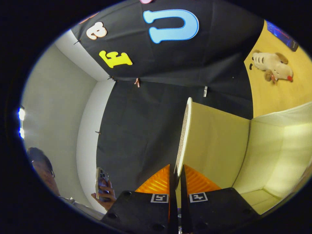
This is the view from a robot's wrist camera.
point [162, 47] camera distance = 62 centimetres
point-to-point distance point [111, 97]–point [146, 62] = 74 centimetres
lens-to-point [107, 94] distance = 159 centimetres
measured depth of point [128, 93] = 121 centimetres
